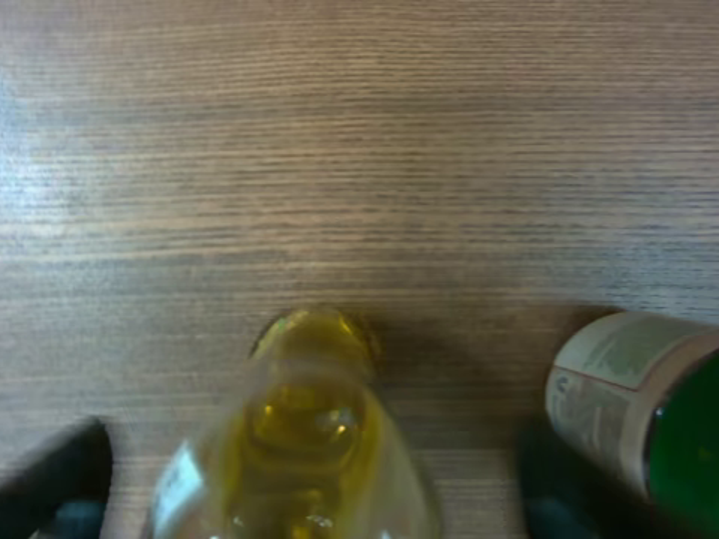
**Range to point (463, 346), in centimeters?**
19.7 cm

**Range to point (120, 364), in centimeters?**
18.4 cm

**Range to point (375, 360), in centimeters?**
19.4 cm

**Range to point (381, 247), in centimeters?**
19.2 cm

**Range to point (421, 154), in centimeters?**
19.3 cm

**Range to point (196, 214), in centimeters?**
18.5 cm

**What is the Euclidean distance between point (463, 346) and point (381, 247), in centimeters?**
5.1 cm

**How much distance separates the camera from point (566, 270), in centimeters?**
20.1 cm

